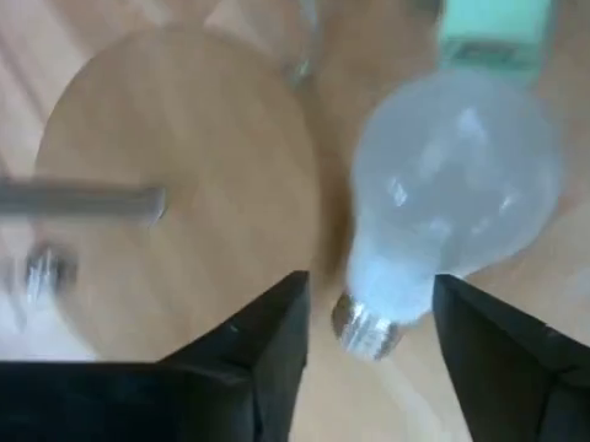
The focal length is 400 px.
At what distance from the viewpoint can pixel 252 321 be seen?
0.076m

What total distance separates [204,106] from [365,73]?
6.2 centimetres

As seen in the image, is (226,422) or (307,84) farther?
(307,84)

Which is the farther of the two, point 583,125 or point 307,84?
point 307,84

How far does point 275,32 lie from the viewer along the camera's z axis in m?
0.169

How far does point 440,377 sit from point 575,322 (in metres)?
0.050

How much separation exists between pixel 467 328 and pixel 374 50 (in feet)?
0.372

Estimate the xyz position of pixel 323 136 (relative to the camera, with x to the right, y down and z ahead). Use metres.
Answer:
(0.012, -0.034, 0.161)

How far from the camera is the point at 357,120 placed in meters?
0.155

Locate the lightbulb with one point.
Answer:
(457,172)

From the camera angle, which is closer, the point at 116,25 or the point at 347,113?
the point at 347,113

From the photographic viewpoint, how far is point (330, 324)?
6.40 inches

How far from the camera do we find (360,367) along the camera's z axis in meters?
0.157

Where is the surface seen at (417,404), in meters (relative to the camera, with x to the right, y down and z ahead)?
(0.047, 0.070, 0.147)

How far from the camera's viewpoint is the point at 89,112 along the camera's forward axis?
0.567ft

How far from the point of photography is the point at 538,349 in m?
0.061

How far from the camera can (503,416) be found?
0.067 m

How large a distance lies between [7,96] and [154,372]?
0.873 ft
